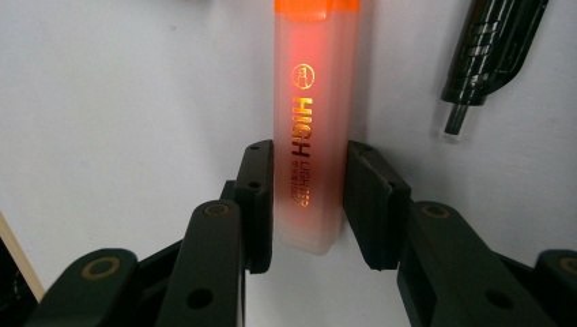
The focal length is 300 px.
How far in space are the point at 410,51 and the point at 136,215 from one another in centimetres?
15.3

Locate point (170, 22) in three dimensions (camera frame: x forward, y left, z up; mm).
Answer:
(112, 45, 54)

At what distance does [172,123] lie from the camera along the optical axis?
5.07 inches

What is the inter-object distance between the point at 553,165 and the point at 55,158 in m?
0.229

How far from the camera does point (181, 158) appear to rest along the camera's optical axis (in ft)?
0.439

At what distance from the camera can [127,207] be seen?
16.1cm

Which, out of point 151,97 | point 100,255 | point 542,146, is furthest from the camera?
point 151,97

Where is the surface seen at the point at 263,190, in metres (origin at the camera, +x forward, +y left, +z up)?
(0.074, 0.006, -0.007)

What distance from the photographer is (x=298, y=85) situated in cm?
7.9

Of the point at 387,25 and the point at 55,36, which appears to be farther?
the point at 55,36

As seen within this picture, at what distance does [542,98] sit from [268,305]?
0.441 feet

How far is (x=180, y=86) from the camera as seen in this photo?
0.396ft

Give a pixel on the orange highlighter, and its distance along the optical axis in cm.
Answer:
(313, 116), 8.0 cm

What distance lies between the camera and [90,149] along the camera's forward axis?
15.6 cm

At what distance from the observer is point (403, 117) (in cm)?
9.3

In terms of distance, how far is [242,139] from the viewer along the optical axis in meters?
0.118

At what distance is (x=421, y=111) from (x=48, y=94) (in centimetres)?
18.0
